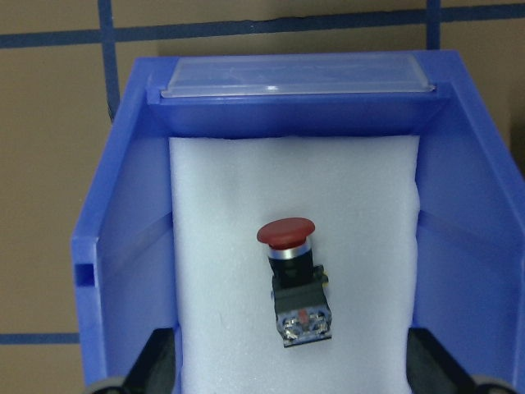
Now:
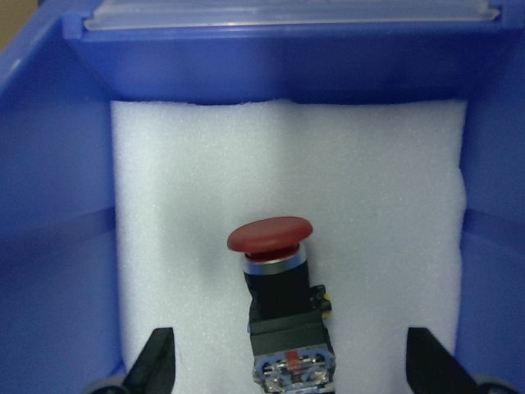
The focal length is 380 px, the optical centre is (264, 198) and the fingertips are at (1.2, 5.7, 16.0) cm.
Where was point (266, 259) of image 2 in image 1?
[283, 248]
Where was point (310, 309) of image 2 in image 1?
[314, 281]
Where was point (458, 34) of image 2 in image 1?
[409, 100]
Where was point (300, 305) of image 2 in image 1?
[307, 279]
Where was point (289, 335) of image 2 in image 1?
[300, 299]
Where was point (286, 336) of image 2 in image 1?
[298, 300]
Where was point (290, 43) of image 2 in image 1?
[299, 106]
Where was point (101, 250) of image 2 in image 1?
[166, 244]
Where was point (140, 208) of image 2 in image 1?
[191, 213]
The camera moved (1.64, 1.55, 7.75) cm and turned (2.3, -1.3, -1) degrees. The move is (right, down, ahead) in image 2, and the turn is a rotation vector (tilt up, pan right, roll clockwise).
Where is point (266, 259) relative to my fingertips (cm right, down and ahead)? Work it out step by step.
In image 1: (283, 248)
Lens distortion: small
With the camera's turn undone = (283, 248) rotated by (-2.3, 1.3, 1) degrees = (291, 264)
Shift in x = 291 − 266 = 25 px
Pixels from centre = 291 − 264 = 27 px
Depth = (focal length × move right − pixels from centre × move ahead) ÷ shift = (380 × 1.64 − 27 × 7.75) ÷ 25 = (623.2 − 209.25) ÷ 25 = 413.95 ÷ 25 = 16.6 cm
Right of the camera = (x − centre x) × depth ÷ focal length = (266 − 264) × 16.6 ÷ 380 = 0.1 cm
Down from the camera = (y − centre y) × depth ÷ focal length = (259 − 198) × 16.6 ÷ 380 = 2.7 cm
Offset = (right, down, depth) − fingertips = (0.1, 2.7, 16.6) − (1.2, 5.7, 16.0) = (-1.1, -3.0, 0.6) cm
Would the fingertips close on that exact spot? no
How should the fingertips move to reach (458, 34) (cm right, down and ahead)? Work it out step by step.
In image 1: (409, 100)
Lens distortion: small
With the camera's turn undone = (409, 100) rotated by (-2.3, 1.3, 1) degrees = (419, 118)
Shift in y = 118 − 34 = 84 px
Pixels from centre = 118 − 198 = -80 px
Depth = (focal length × move down − pixels from centre × move ahead) ÷ shift = (380 × 1.55 − (-80) × 7.75) ÷ 84 = (589 − (-620)) ÷ 84 = 1209 ÷ 84 = 14.4 cm
Right of the camera = (x − centre x) × depth ÷ focal length = (458 − 264) × 14.4 ÷ 380 = 7.4 cm
Down from the camera = (y − centre y) × depth ÷ focal length = (34 − 198) × 14.4 ÷ 380 = -6.2 cm
Offset = (right, down, depth) − fingertips = (7.4, -6.2, 14.4) − (1.2, 5.7, 16.0) = (6.2, -11.9, -1.6) cm
Would the fingertips close on that exact spot? no
